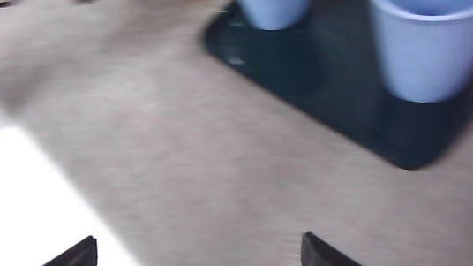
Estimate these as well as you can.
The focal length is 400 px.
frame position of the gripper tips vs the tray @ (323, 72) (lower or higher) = Lower
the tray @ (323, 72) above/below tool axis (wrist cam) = Up 0.7 cm
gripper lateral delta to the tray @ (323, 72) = Right 11.5 cm
